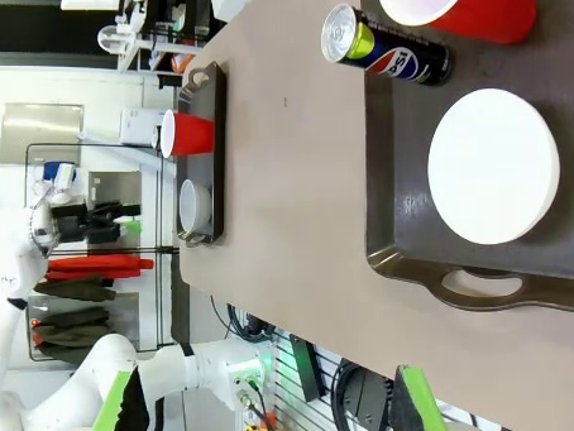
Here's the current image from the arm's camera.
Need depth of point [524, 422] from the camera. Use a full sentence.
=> The range from the camera to point [524, 422] is 33.0 cm.
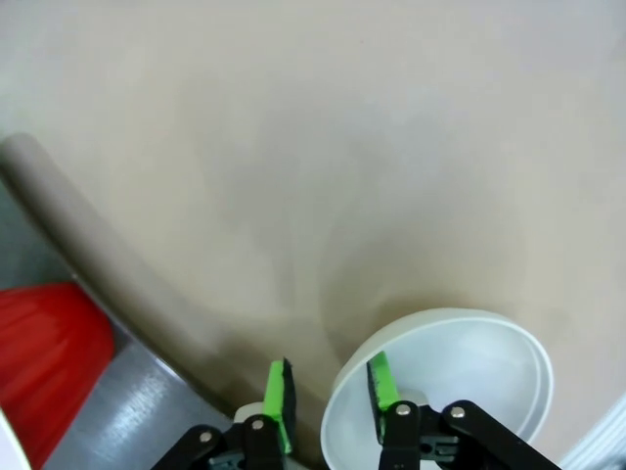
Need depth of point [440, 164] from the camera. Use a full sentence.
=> The range from the camera to point [440, 164] is 16.0 cm.
